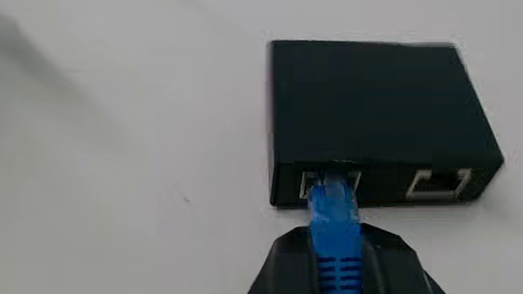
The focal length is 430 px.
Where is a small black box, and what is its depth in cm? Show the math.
Pixel: (376, 115)
Edge pixels: (270, 123), (489, 123)
Apparent size = 489 − 270 = 219 px
Actual size ≈ 5.7 cm
Depth = focal length × actual size / apparent size = 430 × 5.7 / 219 = 11.2 cm
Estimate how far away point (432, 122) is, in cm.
10.9
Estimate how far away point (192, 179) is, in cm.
11.9
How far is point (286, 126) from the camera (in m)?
0.105
